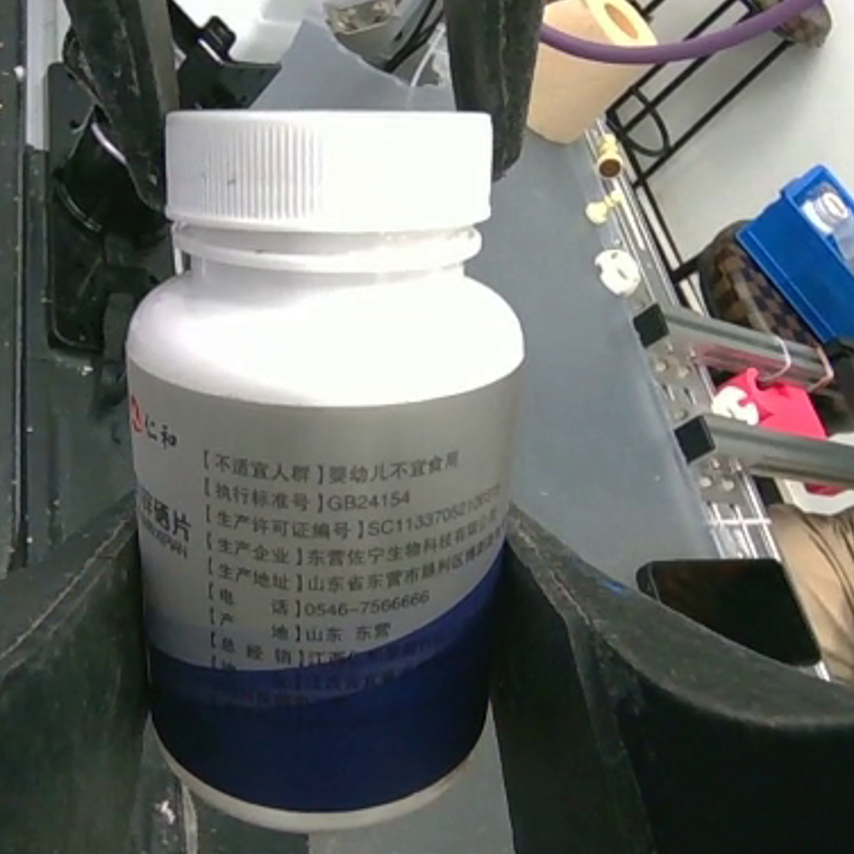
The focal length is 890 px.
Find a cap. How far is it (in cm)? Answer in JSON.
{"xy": [330, 157], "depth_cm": 9.0}
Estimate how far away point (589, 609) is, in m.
0.093
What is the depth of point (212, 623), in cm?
10.6
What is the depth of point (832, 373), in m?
0.871
